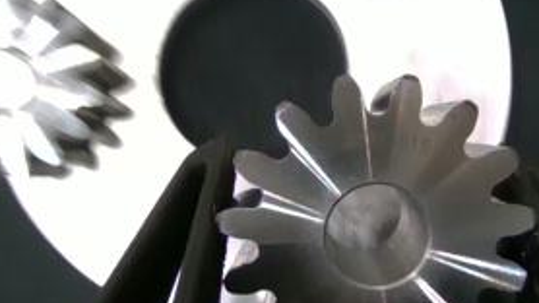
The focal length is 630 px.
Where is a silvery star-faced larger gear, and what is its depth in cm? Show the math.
Position in the image: (373, 218)
Edges: (228, 286), (517, 166)
Span in the image = sqrt((517 - 228)^2 + (286 - 166)^2) = 313 px
Real span: about 4.9 cm
Distance from the camera = focal length * real span / span in the image = 630 * 4.9 / 313 = 9.9 cm
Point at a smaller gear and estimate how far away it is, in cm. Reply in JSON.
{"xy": [14, 82], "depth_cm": 13.2}
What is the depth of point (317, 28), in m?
0.171
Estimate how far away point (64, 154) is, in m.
0.153
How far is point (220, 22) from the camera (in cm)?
16.9
